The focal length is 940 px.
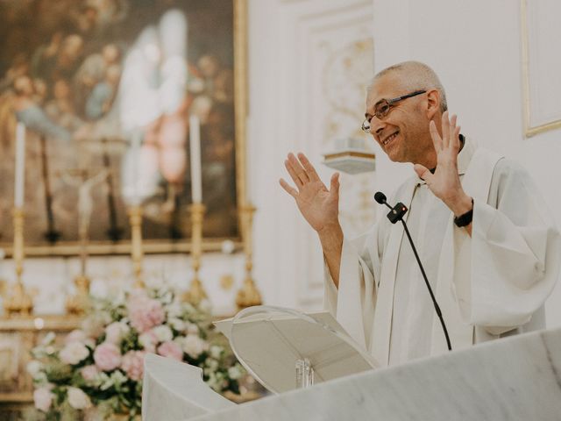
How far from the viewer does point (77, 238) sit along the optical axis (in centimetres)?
754

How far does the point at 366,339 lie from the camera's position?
139 inches

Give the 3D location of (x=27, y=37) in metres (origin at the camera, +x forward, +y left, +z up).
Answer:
(7.97, 2.14, 1.47)

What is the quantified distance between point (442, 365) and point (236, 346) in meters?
1.16

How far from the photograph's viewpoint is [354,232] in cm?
671

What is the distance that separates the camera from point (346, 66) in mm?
7180

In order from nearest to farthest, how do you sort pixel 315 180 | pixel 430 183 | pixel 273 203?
pixel 430 183 < pixel 315 180 < pixel 273 203

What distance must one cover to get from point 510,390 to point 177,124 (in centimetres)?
621

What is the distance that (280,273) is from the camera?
23.5 ft

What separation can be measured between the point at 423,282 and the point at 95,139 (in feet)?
16.0

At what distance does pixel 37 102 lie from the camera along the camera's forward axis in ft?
25.7

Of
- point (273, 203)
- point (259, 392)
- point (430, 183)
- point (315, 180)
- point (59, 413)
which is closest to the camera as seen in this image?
point (430, 183)

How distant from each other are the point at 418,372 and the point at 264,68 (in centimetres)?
607

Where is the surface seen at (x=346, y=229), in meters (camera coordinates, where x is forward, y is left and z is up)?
(6.77, -0.48, -0.14)

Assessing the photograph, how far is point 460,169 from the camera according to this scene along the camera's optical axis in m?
3.35

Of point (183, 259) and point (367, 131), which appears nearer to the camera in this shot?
point (367, 131)

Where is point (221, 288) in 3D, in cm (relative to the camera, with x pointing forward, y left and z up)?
(726, 46, -61)

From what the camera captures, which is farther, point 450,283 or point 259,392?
point 259,392

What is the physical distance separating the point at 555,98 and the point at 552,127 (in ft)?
0.44

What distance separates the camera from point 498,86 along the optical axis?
4.46 metres

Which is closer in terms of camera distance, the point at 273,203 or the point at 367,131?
the point at 367,131

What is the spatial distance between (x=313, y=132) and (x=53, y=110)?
2.22 metres

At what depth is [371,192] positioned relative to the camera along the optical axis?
267 inches
